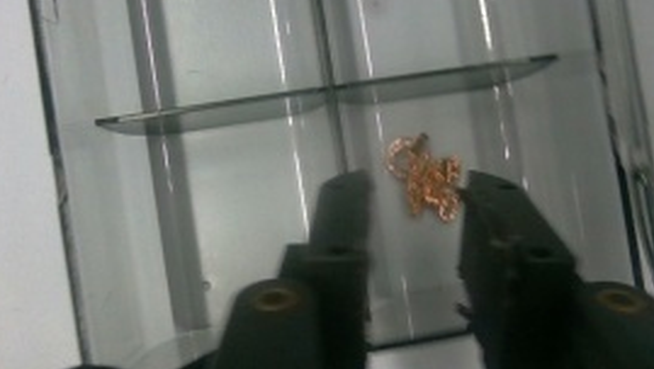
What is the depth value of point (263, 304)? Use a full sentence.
From the viewpoint of this photo, point (263, 304) is 64 millimetres away.
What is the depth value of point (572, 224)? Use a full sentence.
From the viewpoint of this photo, point (572, 224) is 156 millimetres away.
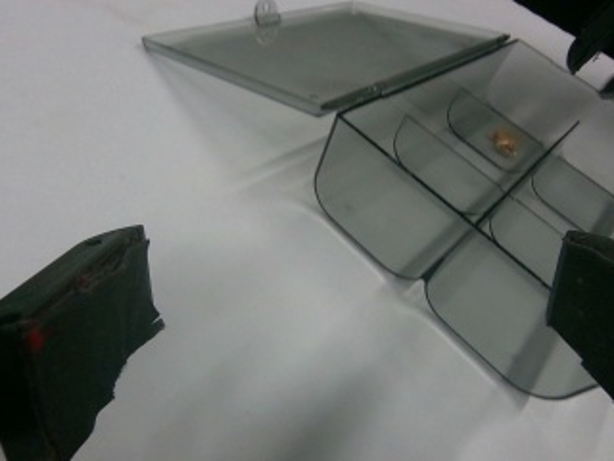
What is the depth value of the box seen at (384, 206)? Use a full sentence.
From the viewpoint of this photo, the box seen at (384, 206) is 152 millimetres away.
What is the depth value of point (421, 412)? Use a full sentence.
From the viewpoint of this photo, point (421, 412) is 135 millimetres away.
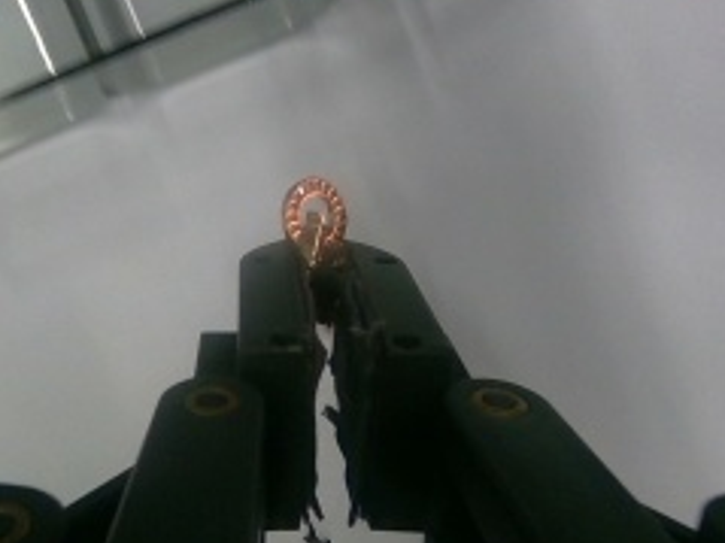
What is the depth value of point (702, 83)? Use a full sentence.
From the viewpoint of this photo, point (702, 83) is 196 millimetres away.
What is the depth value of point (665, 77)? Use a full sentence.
From the viewpoint of this photo, point (665, 77) is 194 millimetres away.
